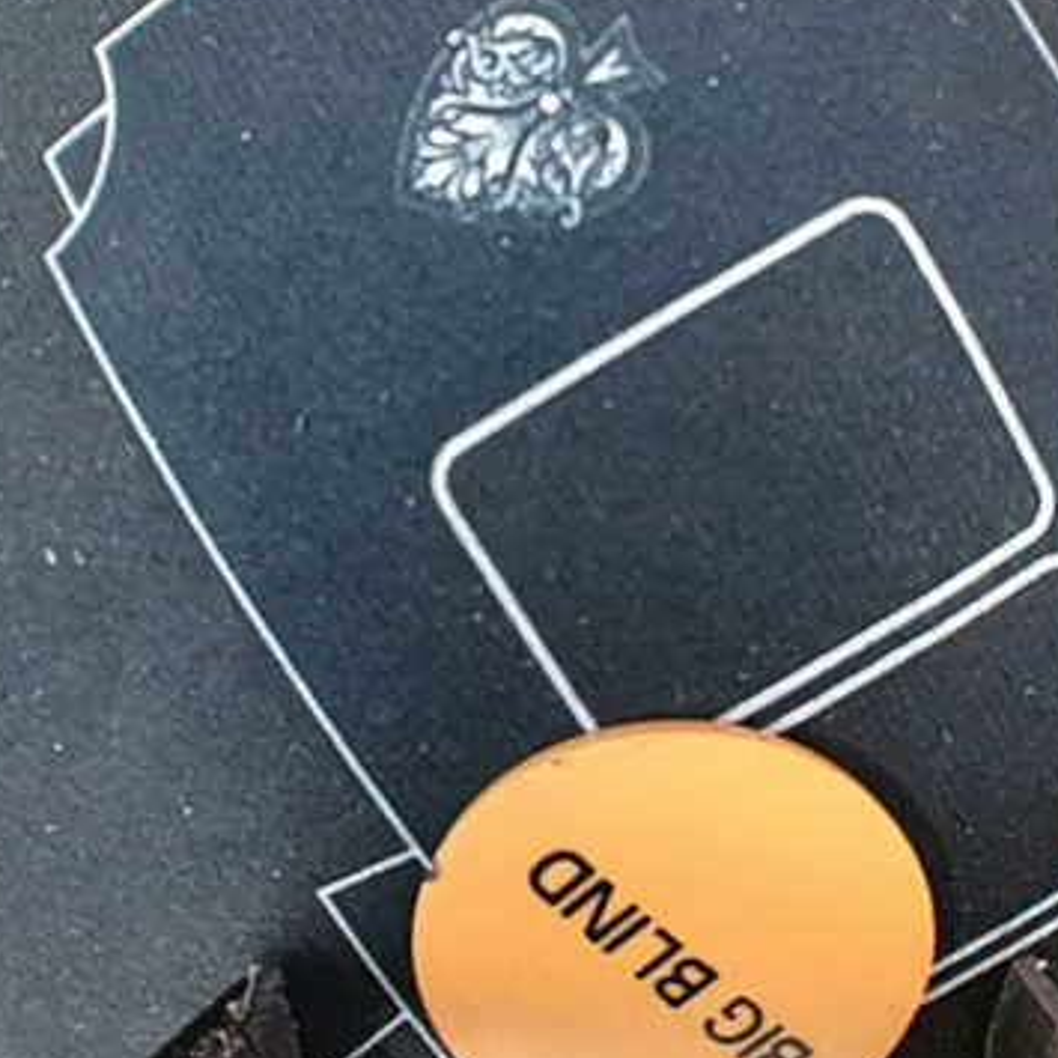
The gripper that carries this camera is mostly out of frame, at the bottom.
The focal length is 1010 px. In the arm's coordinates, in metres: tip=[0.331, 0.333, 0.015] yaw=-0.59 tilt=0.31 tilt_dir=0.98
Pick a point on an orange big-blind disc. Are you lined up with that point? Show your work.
Orange big-blind disc: at (672, 934)
Where the gripper would land: (654, 1037)
Offset right in the image: about 0.002 m
Offset up in the image: about 0.015 m
Image right, in the arm's axes = (cos(yaw), sin(yaw)) = (cos(-0.59), sin(-0.59)) = (0.831, -0.556)
Image up, in the arm's axes = (-sin(yaw), cos(yaw)) = (0.556, 0.831)
Move = offset right * image right + offset up * image up = 0.002 * (0.831, -0.556) + 0.015 * (0.556, 0.831) = (0.010, 0.011) m
Goal = tip + move = (0.331, 0.333) + (0.010, 0.011) = (0.341, 0.344) m
Length of the move = sqrt(0.010^2 + 0.011^2) = 0.015 m
Lined up (within 0.02 m)? 0.015 < 0.02, so yes
